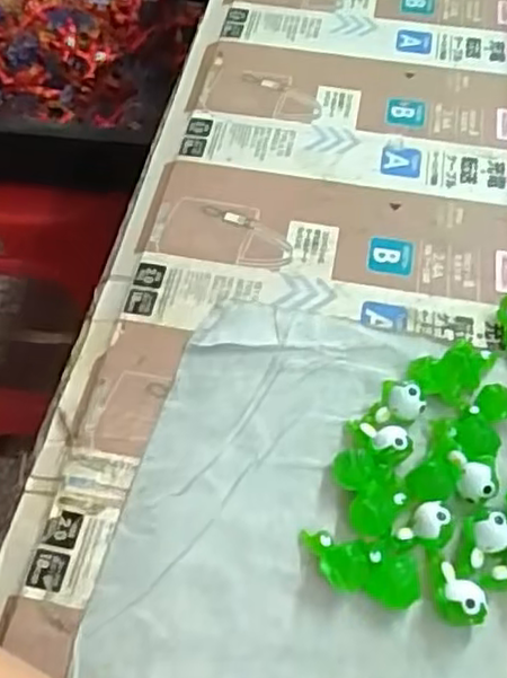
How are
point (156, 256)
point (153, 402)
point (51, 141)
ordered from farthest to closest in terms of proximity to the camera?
point (51, 141), point (156, 256), point (153, 402)

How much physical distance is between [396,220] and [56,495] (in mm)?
192

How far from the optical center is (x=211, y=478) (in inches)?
11.59

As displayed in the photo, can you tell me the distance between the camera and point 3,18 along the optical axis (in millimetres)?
733

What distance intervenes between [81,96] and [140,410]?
51.6 centimetres

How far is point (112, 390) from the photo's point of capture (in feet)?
1.034

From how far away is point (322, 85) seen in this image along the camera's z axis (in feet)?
1.324

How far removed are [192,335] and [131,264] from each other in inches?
2.04

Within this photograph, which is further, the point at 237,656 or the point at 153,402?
the point at 153,402

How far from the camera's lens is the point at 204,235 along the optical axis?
35.4 centimetres

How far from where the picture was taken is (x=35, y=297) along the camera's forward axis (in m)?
1.270

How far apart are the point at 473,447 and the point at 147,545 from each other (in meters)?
0.124

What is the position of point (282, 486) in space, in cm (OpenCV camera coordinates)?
(1.1, 5.4, 29.4)

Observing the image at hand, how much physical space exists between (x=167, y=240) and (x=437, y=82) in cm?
17.8

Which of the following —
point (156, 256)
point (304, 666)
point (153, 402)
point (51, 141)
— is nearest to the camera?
point (304, 666)

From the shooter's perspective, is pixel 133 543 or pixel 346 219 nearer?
pixel 133 543

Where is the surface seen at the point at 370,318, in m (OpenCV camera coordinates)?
(0.050, -0.009, 0.329)

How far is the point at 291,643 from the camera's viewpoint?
10.56 inches

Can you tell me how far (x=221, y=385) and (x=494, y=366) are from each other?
11.2 cm

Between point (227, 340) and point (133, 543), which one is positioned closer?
point (133, 543)

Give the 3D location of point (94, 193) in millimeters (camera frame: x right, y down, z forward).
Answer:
(-152, -138, 710)

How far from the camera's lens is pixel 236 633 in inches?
10.62

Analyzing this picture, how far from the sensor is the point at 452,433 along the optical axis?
292 mm
